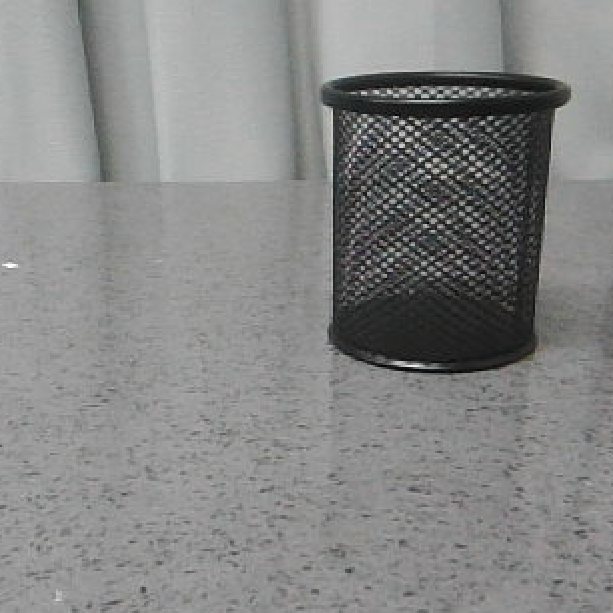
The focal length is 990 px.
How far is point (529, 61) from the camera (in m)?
0.697
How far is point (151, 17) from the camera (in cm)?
65.0
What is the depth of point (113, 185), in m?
0.719
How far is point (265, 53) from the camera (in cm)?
65.0
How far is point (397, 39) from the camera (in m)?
0.640
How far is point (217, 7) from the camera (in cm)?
63.1
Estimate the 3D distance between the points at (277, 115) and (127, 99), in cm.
11.4
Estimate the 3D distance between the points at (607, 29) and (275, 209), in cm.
25.7
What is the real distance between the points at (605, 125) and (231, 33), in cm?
27.4
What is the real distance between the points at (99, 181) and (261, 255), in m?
0.123
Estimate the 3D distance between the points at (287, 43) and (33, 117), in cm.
18.4
